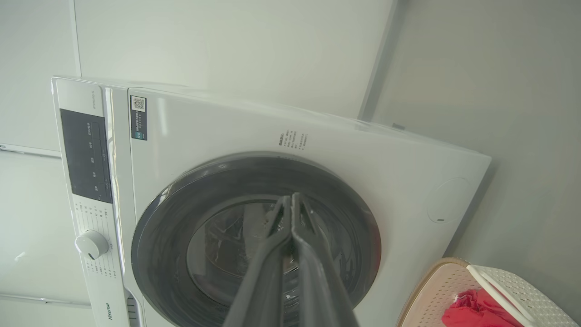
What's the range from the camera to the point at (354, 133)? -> 0.360 m.
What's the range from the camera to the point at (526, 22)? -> 0.378 m.
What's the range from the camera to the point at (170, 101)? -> 0.306 m.
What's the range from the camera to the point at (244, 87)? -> 0.786 m.
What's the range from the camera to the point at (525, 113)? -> 0.394 m.
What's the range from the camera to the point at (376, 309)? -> 0.516 m.
